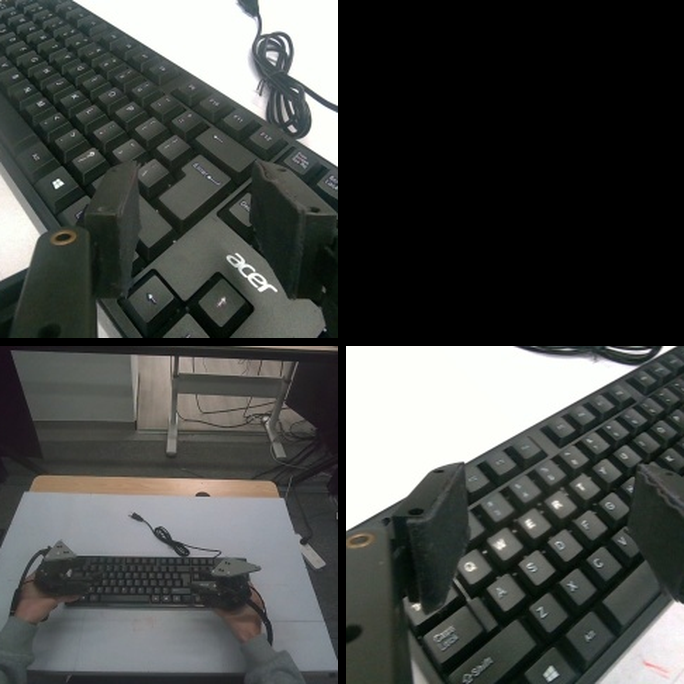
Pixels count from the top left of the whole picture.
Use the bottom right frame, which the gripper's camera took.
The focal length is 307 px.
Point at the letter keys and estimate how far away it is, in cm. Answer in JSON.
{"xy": [534, 526], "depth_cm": 15.7}
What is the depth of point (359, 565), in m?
0.07
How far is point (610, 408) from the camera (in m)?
0.20
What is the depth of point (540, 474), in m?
0.17
